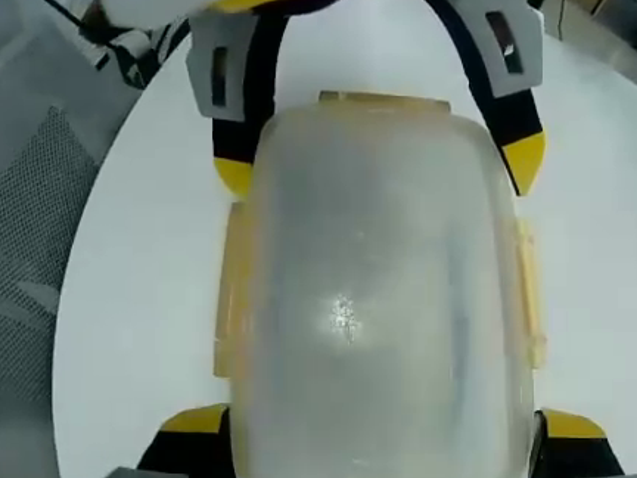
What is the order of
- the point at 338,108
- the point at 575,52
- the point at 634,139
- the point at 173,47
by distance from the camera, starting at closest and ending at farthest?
1. the point at 338,108
2. the point at 634,139
3. the point at 575,52
4. the point at 173,47

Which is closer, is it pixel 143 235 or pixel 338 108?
pixel 338 108

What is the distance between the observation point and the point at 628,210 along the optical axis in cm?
18.6

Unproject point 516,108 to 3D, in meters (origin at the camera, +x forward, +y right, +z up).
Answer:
(0.093, 0.072, 0.052)

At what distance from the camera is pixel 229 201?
0.20m

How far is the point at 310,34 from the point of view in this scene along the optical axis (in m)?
0.27

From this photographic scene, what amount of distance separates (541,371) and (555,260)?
81 millimetres

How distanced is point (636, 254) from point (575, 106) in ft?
0.59

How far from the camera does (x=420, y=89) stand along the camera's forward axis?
0.24 meters

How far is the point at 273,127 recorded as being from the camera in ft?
0.45

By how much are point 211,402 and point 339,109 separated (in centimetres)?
16.7

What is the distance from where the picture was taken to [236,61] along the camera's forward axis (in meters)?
0.10

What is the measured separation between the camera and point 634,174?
0.662ft

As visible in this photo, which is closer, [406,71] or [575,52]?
[406,71]

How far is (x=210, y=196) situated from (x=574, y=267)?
0.27 metres

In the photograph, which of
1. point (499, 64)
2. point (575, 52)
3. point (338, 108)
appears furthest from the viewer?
point (575, 52)

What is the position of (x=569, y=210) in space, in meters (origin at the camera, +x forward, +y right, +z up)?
(0.187, 0.197, 0.027)

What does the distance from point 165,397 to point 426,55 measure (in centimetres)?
35.4

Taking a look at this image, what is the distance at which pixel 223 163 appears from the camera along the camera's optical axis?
0.15 metres

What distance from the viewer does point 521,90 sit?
87 millimetres

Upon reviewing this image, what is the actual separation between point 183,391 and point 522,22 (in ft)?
0.76

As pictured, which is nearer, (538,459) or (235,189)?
(538,459)

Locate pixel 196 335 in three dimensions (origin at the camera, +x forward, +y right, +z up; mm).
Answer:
(169, -74, -55)
